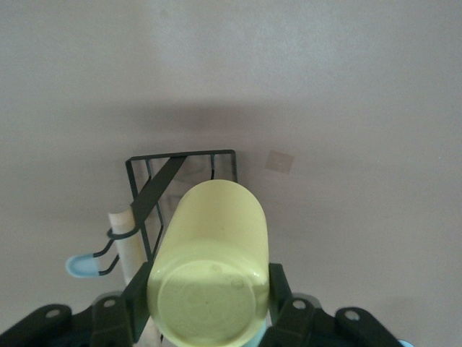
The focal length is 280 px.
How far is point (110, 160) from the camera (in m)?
0.34
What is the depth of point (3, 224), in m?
0.38
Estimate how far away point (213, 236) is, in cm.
13.3
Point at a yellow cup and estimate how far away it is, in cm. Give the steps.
Location: (209, 287)
Edges: (154, 263), (267, 263)
Span in pixels = 267 - 154 = 113 px
Real span ≈ 5.4 cm
Depth = focal length * real span / span in pixels = 280 * 5.4 / 113 = 13.4 cm
